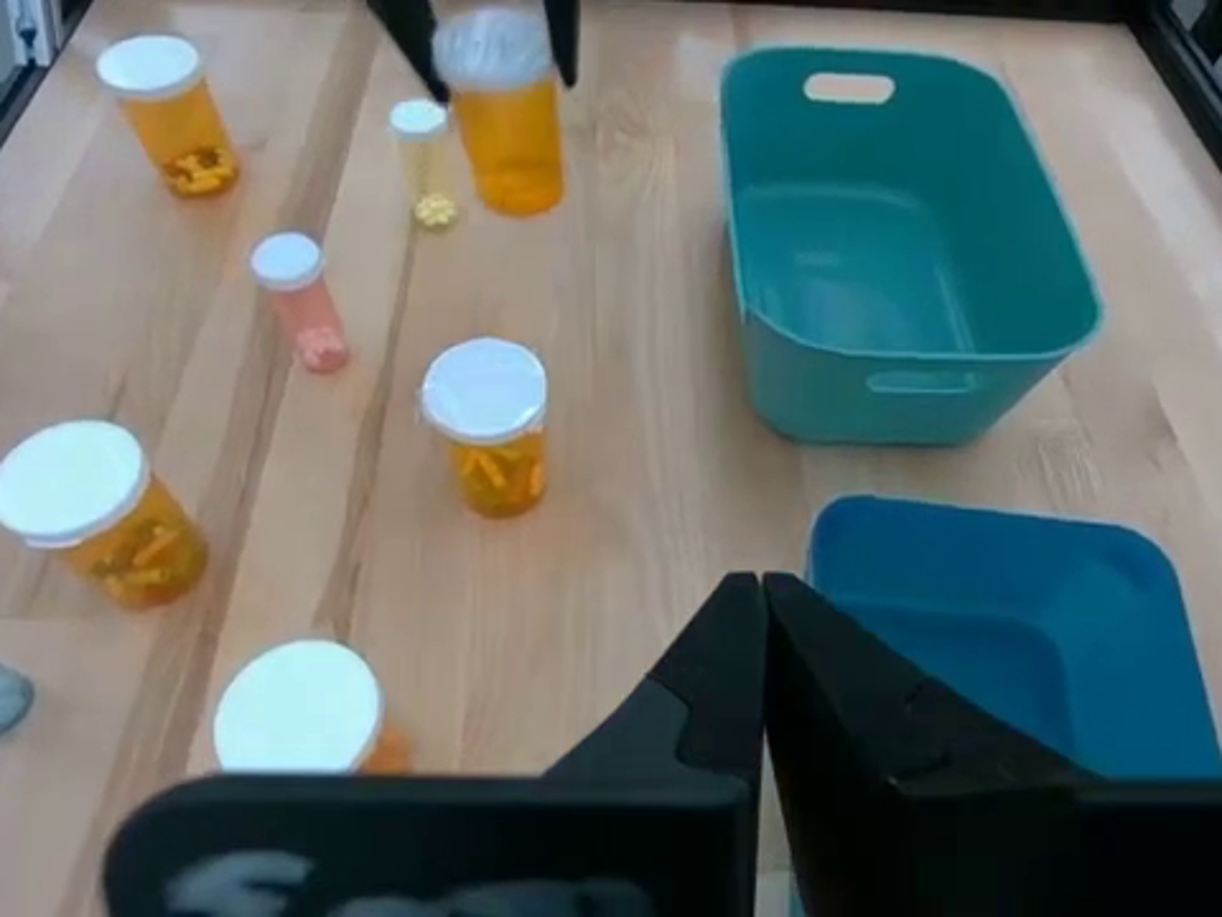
Does the teal bin at (912,281) measure less than 33 cm from side to side?
A. No
B. Yes
B
What depth does the camera see the blue bin at (1024,602) at?
A. 16 cm
B. 140 cm
C. 32 cm
D. 67 cm
C
Report the depth value at the white cap at (70,482).
A. 19 cm
B. 26 cm
B
